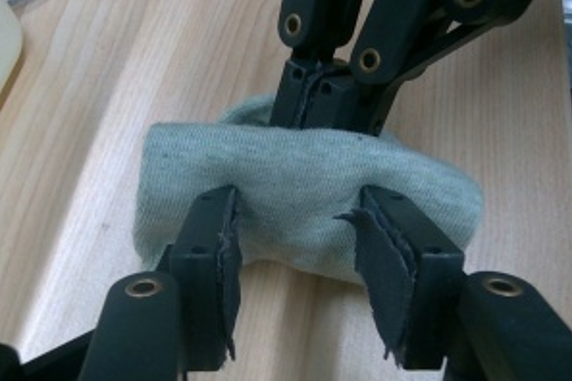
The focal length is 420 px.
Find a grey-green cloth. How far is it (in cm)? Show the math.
Location: (299, 172)
Opposite edges: (141, 176), (479, 202)
Size in pixels = sqrt((479 - 141)^2 + (202 - 176)^2) = 339 px
Real size ≈ 7.5 cm
Distance from the camera = focal length * real size / size in pixels = 420 * 7.5 / 339 = 9.3 cm
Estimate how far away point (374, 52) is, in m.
0.091
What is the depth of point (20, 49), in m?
0.172
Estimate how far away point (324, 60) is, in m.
0.109
